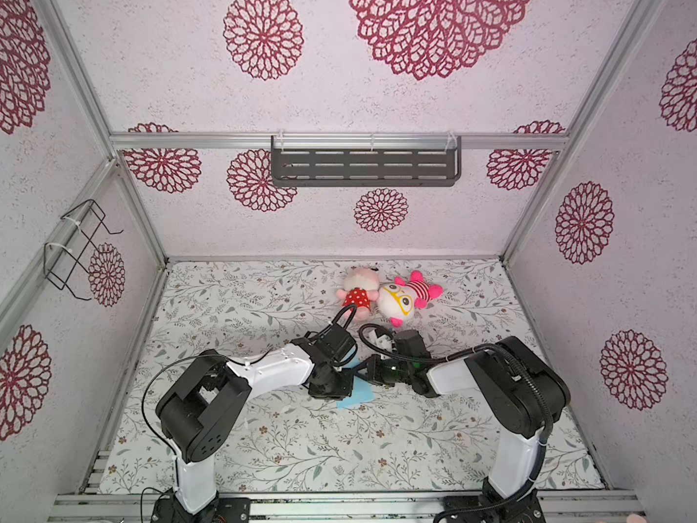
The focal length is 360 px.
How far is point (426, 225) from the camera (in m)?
1.193
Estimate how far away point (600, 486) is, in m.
0.802
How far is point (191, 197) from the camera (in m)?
1.099
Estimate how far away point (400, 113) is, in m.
0.916
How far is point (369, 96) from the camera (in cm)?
88.4
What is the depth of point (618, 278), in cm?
83.0
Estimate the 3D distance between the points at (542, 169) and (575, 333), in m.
0.467
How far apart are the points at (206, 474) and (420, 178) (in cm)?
83.1
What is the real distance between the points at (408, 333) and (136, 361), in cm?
74.3
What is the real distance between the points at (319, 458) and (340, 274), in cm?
57.6
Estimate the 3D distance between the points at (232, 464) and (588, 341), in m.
0.923
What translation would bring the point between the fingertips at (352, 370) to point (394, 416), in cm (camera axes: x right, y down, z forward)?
9.7, 9.7, -7.4
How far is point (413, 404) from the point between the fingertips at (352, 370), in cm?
17.4
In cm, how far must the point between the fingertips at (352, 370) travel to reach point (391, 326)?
17.4
